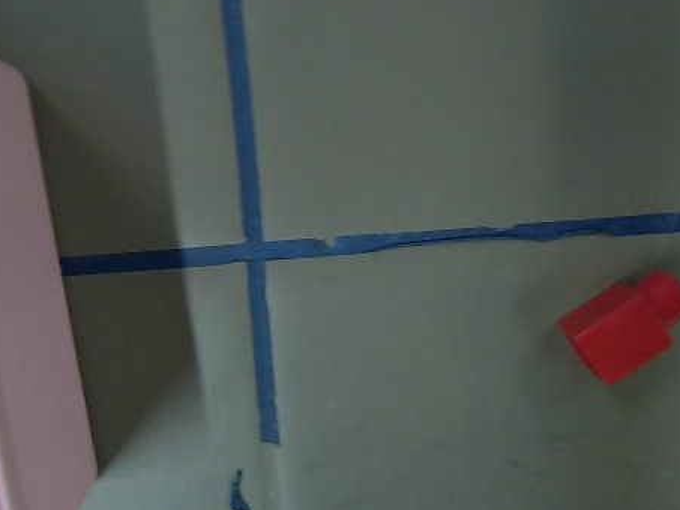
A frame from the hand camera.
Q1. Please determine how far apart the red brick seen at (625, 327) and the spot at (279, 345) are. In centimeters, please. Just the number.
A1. 17.0

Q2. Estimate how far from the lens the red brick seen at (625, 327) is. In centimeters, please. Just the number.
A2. 32.4

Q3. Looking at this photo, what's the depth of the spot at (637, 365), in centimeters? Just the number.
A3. 32.6

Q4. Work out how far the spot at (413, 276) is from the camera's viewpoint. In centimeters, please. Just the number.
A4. 35.5

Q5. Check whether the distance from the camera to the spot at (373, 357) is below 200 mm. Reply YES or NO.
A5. NO.

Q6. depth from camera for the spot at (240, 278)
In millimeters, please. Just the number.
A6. 358

